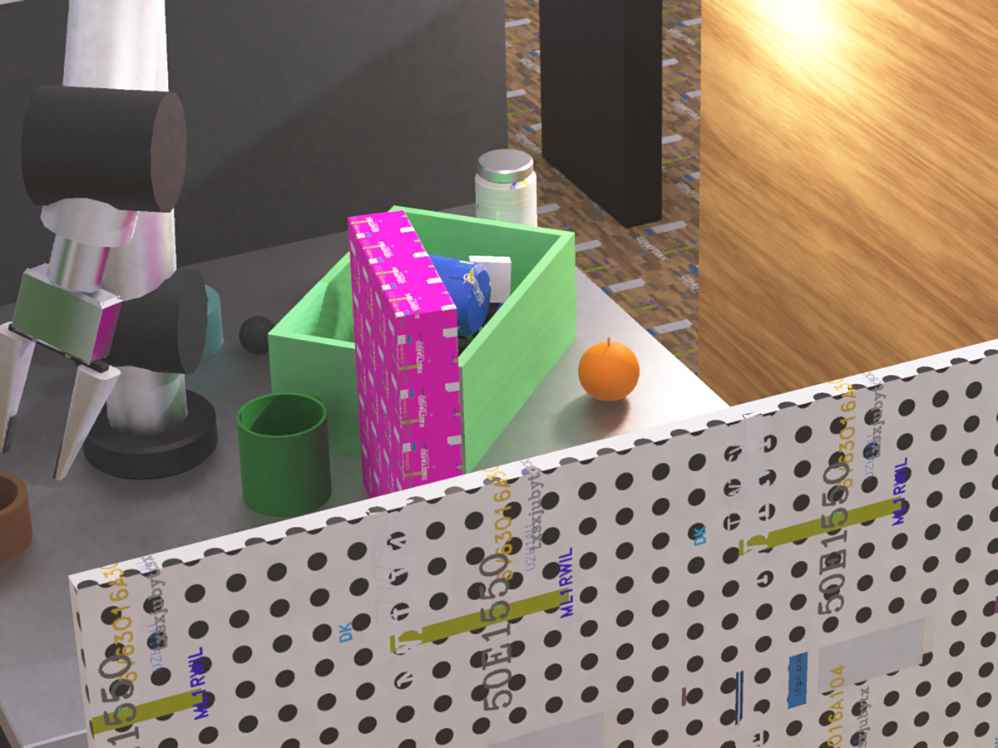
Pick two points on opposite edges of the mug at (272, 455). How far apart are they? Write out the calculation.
True size: about 8.2 cm
Edges: (240, 458), (328, 451)
Apparent size = sqrt((328 - 240)^2 + (458 - 451)^2) = 88 px
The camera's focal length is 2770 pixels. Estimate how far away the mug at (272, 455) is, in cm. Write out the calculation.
Distance from the camera = focal length * true size / apparent size = 2770 * 8.2 / 88 = 258.1 cm
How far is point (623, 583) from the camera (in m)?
2.06
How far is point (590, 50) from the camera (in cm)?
519.9
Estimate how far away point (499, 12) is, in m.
3.06
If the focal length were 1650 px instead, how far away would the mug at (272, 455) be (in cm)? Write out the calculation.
Distance from the camera = focal length * true size / apparent size = 1650 * 8.2 / 88 = 153.7 cm
